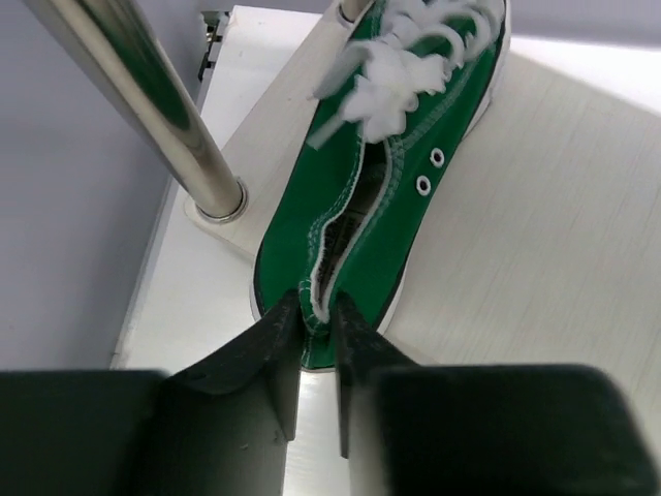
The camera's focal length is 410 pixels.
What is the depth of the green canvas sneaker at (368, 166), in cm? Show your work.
Real size ≈ 5.8 cm
Edges: (307, 138), (431, 195)
Size in pixels = √((431 - 307)² + (195 - 138)²) = 136 px
Depth = focal length · real size / size in pixels = 410 · 5.8 / 136 = 17.5 cm
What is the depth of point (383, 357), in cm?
8.5
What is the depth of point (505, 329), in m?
0.207
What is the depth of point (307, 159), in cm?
17.3
